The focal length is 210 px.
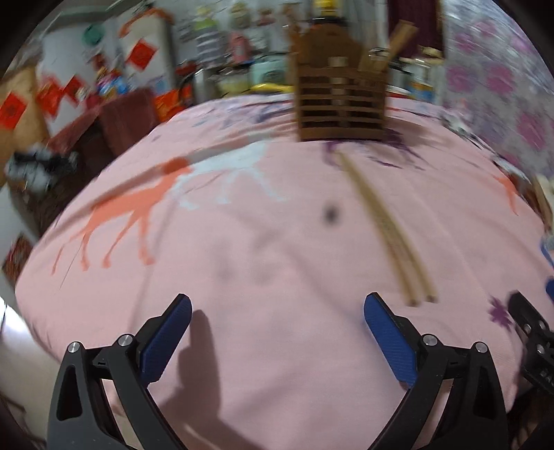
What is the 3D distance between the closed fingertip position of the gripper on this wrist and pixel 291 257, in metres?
0.03

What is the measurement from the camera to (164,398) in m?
0.08

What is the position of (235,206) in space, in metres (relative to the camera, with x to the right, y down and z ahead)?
(-0.039, -0.027, 0.189)

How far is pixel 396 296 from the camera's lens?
11.2 centimetres

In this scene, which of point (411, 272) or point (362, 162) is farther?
point (362, 162)

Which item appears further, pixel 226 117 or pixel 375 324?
pixel 226 117

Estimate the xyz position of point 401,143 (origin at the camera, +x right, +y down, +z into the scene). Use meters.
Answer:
(0.195, -0.145, 0.273)

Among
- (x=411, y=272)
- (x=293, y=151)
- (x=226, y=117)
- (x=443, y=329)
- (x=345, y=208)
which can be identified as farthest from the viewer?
(x=226, y=117)

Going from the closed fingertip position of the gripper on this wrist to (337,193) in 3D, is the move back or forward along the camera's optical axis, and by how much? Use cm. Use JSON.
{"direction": "forward", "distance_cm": 6.1}

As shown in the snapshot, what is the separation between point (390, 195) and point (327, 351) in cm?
15.8

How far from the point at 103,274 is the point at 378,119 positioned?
0.39m

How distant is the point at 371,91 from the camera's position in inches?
9.12

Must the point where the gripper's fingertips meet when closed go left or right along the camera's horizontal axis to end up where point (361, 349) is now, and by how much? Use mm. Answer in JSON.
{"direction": "right", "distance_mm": 43}

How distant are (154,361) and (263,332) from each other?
59 millimetres

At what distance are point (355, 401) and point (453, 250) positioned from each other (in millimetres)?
137

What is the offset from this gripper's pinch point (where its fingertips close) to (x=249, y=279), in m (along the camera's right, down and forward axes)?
(-0.018, -0.007, 0.001)

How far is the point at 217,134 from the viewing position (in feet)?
1.13

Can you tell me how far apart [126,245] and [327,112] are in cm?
29.6

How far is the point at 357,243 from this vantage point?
0.480ft

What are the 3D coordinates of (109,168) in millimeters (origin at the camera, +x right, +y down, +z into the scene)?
(-365, -147, 338)

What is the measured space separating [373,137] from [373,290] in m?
0.26

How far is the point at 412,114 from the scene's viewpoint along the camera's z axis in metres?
0.45

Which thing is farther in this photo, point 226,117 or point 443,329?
point 226,117

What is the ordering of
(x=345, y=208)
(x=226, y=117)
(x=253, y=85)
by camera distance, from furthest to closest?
(x=253, y=85) > (x=226, y=117) > (x=345, y=208)

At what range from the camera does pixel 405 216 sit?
0.529 feet

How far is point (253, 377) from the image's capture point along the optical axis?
0.288 ft

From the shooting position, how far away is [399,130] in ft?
1.06
